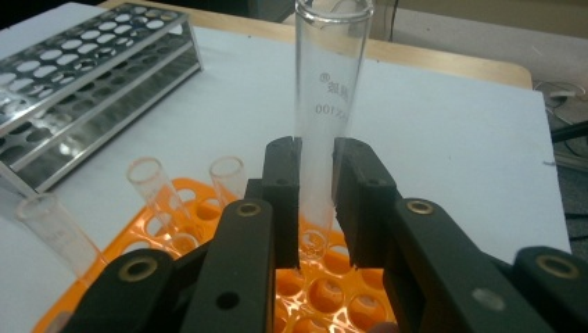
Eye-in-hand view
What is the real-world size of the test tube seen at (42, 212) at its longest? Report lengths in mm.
About 42mm.
